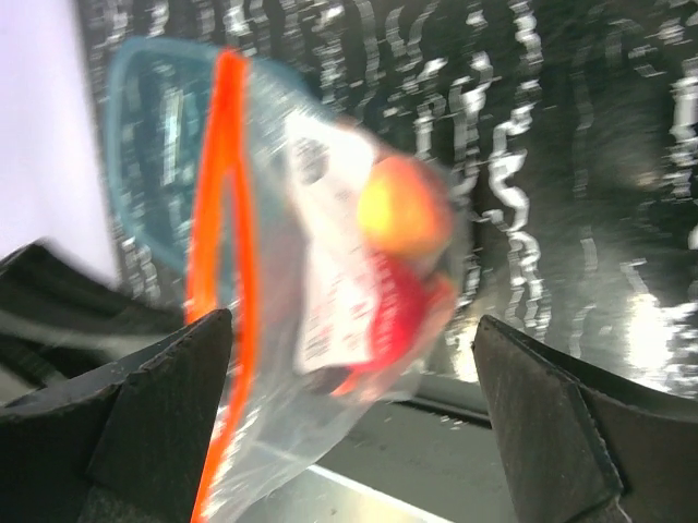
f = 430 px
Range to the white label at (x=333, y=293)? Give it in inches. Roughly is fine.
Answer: Around 9 inches.
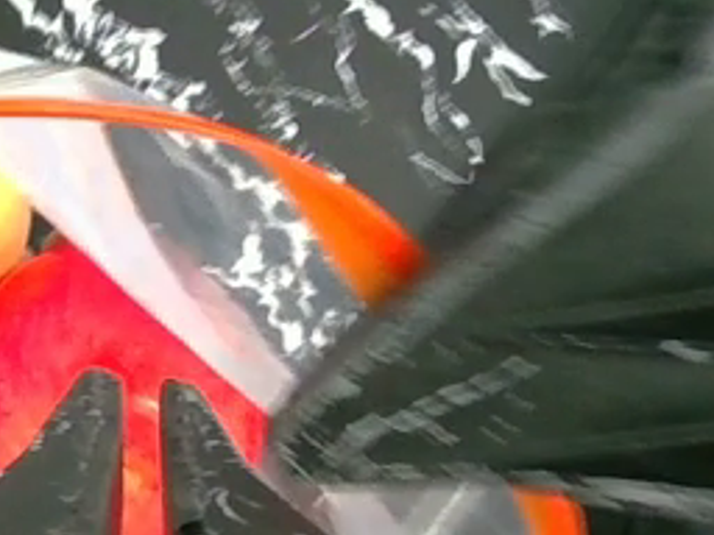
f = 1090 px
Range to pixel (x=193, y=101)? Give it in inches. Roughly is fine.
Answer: Around 17 inches.
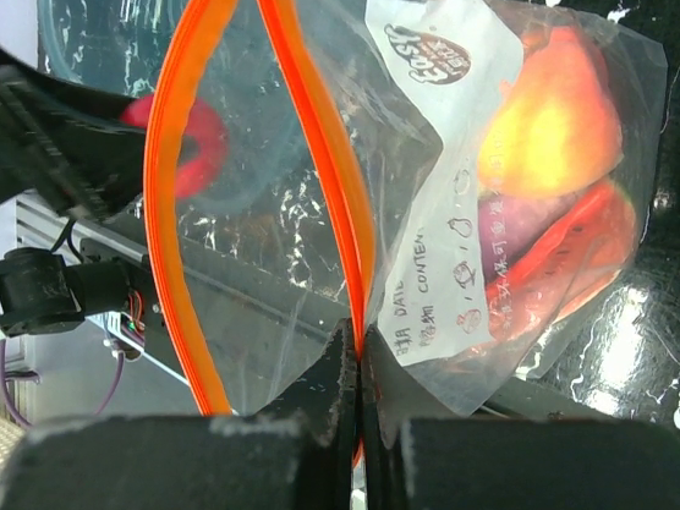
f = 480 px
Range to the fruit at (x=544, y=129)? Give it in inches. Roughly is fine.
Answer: Around 9 inches.
